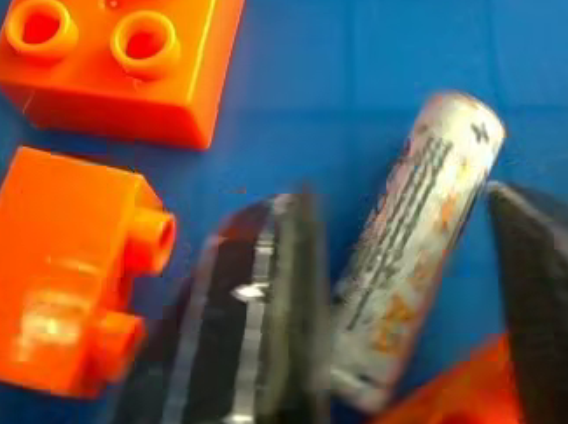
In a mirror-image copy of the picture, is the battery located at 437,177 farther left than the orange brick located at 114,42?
Yes.

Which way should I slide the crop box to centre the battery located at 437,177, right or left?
Right.

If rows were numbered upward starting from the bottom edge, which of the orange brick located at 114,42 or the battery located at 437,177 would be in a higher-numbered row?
The orange brick.

